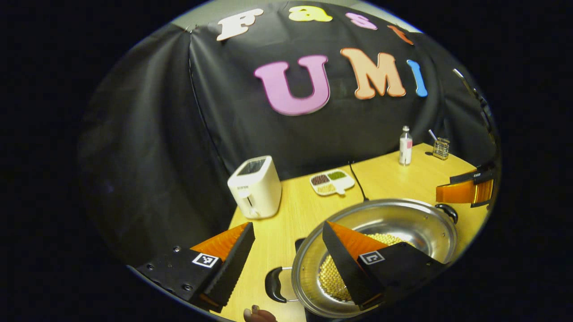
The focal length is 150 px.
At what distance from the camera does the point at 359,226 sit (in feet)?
0.761

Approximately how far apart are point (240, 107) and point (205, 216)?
518mm

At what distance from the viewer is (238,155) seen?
63.9 cm

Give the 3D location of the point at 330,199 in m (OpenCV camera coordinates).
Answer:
(0.145, 0.137, 0.449)

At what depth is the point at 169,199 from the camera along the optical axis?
289mm

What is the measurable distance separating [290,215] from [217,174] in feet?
1.215

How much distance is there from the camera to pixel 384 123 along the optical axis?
1.812 ft

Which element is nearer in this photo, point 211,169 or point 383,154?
point 211,169

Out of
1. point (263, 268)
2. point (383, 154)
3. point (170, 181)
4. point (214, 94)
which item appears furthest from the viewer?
point (383, 154)

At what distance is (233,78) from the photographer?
1.619 feet

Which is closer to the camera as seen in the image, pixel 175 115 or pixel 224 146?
pixel 175 115

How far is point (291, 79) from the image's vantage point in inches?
19.47

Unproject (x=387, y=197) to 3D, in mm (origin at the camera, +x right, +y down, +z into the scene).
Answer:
(318, 124, 356)

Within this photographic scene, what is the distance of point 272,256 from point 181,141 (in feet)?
1.621

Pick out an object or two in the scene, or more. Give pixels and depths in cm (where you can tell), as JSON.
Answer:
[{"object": "white toaster", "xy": [255, 188], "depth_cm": 38.9}, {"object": "steel pot", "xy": [403, 223]}, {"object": "black induction cooktop", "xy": [299, 243]}]

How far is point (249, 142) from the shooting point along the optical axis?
0.637 metres

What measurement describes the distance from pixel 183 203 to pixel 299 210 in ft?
1.221

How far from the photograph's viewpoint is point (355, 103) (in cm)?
52.6
